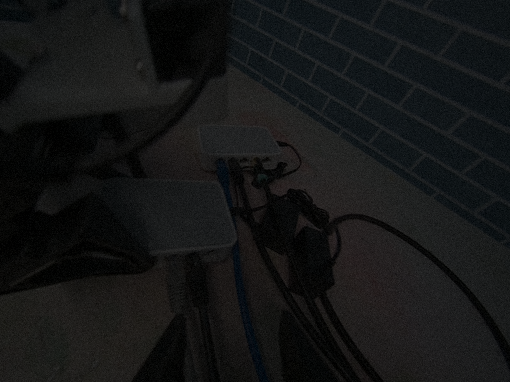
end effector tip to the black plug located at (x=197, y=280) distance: 2.5 in
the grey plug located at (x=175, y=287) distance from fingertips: 2.6 in
